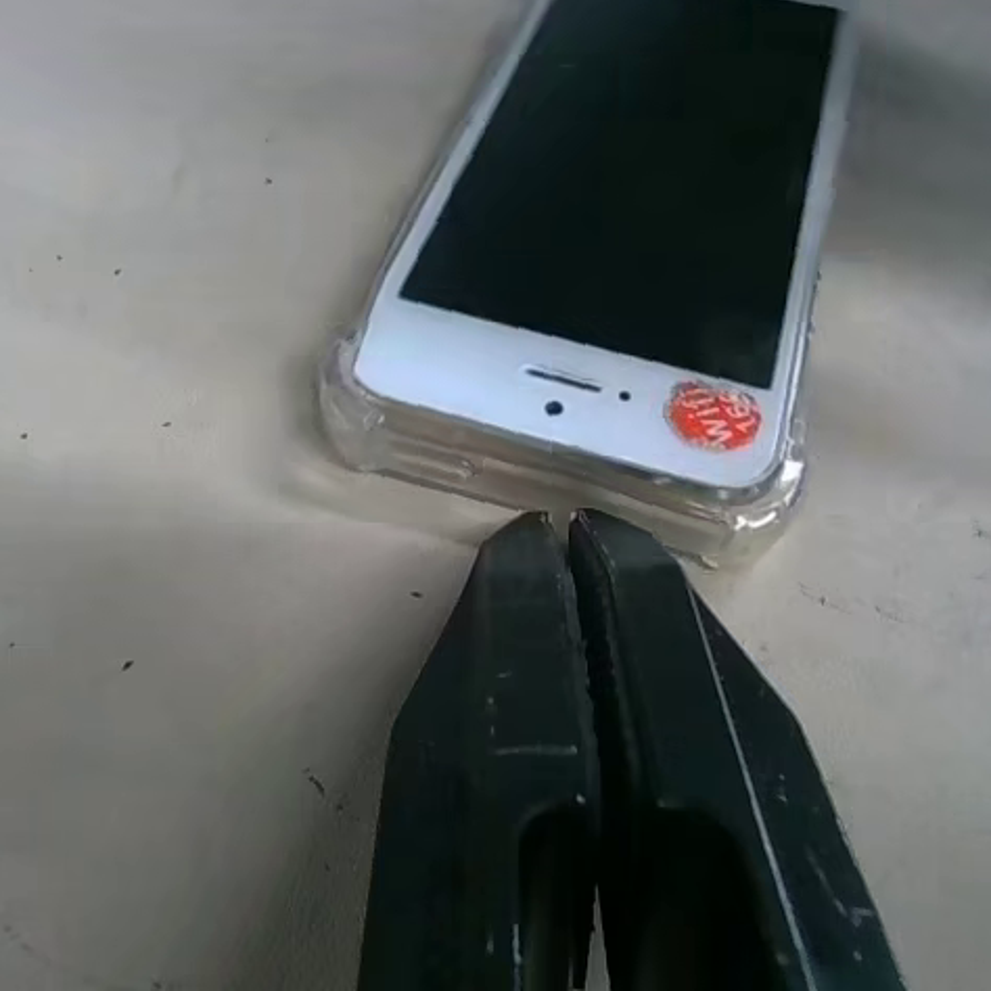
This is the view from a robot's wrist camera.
### To tow the small round red sticker at pixel <709, 417> closer to the centre of the photo, which side of it should the rope be tied to, right or left?
left

### Would the small round red sticker at pixel <709, 417> be on the right or left hand side of a person looking over the camera's shoulder?
right

